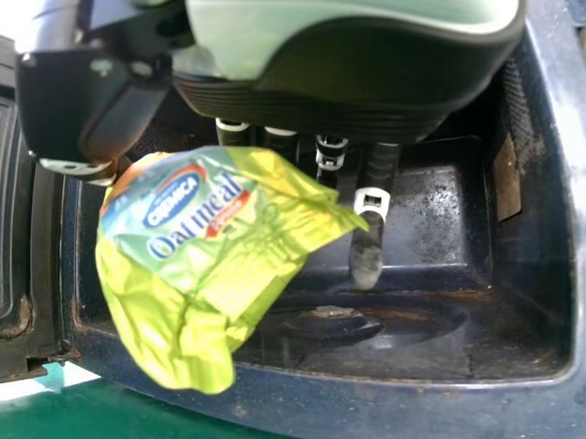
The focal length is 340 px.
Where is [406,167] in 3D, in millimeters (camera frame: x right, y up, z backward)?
(156, 46, -504)

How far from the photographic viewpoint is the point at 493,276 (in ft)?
1.205

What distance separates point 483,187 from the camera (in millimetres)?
412

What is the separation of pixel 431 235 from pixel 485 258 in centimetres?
9.2

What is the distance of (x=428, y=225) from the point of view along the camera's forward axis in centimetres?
47.8

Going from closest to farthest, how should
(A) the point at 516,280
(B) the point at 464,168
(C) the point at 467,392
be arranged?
1. (C) the point at 467,392
2. (A) the point at 516,280
3. (B) the point at 464,168

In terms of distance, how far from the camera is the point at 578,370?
10.3 centimetres

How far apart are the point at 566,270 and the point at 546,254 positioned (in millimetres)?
35

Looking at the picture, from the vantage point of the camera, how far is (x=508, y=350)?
143 millimetres

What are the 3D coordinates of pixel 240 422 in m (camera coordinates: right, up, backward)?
(-0.034, -0.118, -0.149)

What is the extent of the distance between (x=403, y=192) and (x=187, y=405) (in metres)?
0.429

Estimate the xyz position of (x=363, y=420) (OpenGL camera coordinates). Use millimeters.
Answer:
(27, -103, -133)

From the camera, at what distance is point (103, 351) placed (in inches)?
7.25

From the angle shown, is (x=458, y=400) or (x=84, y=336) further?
(x=84, y=336)

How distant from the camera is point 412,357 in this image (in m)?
0.160

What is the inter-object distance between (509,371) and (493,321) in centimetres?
10.4

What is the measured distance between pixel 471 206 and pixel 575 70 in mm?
339

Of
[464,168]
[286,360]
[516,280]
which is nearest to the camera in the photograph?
[286,360]

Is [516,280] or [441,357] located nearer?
[441,357]

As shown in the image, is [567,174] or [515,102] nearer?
[567,174]

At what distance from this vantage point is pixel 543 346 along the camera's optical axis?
0.132m

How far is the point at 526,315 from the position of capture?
0.184 metres

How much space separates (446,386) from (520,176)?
156 mm
